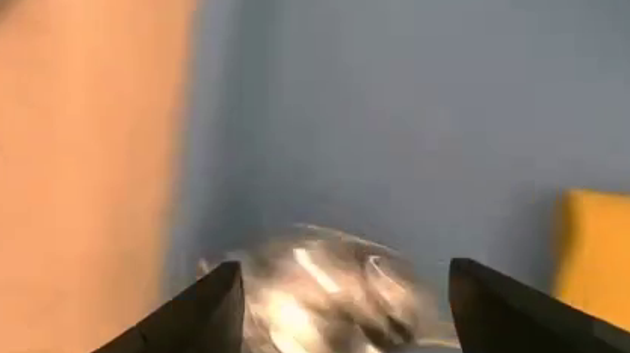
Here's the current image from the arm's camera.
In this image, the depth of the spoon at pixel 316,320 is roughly 12.6 cm.
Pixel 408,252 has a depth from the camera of 14.6 cm.
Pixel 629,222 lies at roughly 15.2 cm from the camera.
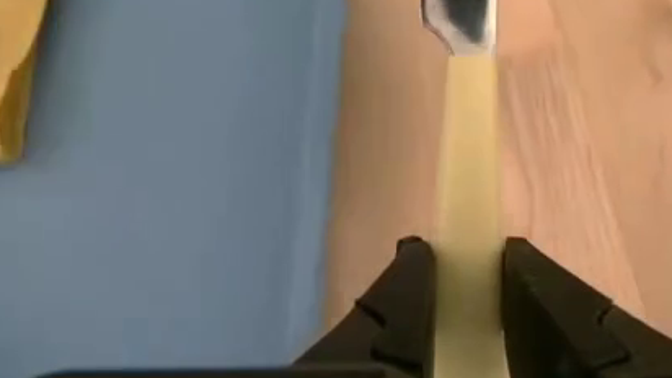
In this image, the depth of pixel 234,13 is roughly 21.4 cm.
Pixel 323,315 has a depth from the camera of 18.1 cm.
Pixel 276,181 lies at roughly 19.6 cm from the camera.
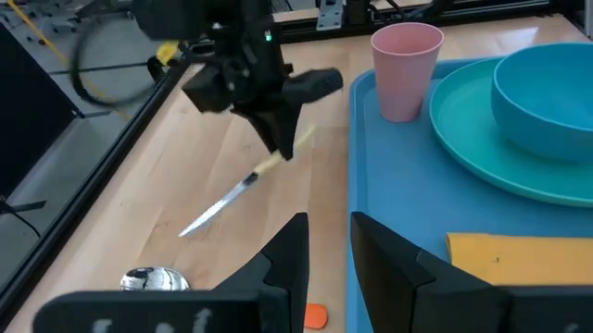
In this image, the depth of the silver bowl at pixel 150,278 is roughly 30.3 cm.
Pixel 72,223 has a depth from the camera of 39.5 cm.
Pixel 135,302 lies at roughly 3.5 cm from the camera.
